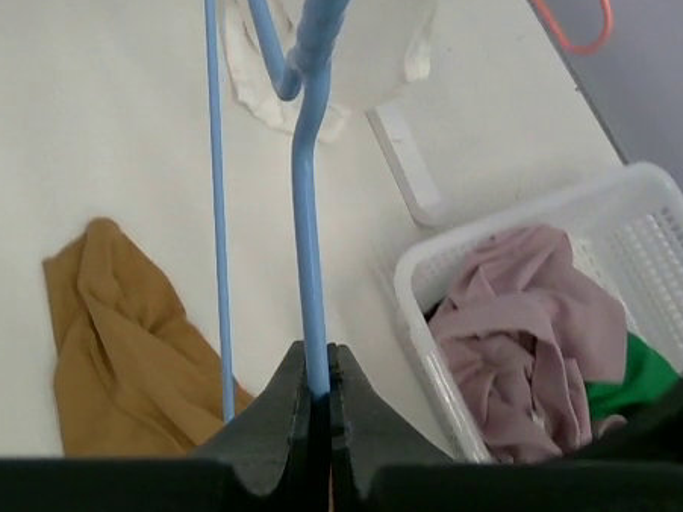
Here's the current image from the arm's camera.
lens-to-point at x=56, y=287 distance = 47 cm
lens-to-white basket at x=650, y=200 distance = 62 cm
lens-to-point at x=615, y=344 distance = 49 cm
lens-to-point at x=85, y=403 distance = 44 cm
